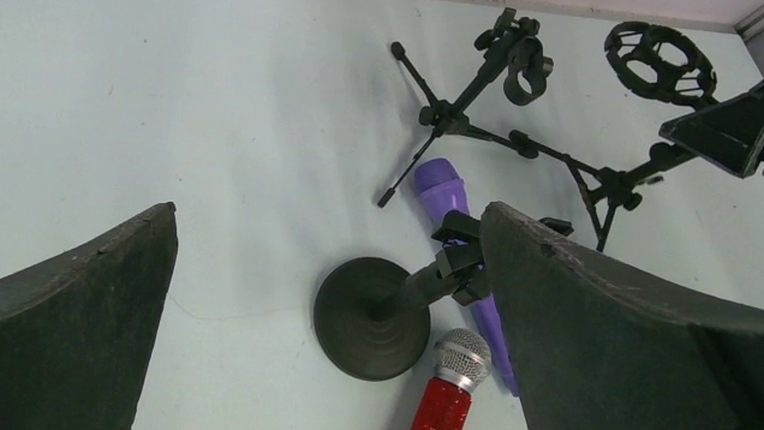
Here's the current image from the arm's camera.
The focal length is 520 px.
Left or right of the claw is the red microphone near (463, 348)? Answer in a sentence.

Relative to the end effector, the red microphone near (463, 348) falls on the right.

Left or right of the claw is the black round-base desk stand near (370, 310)? Answer in a sentence.

Relative to the end effector, the black round-base desk stand falls on the right.

Left or right of the claw is the purple microphone near (437, 180)? Answer in a sentence.

Relative to the end effector, the purple microphone near (437, 180) falls on the right.

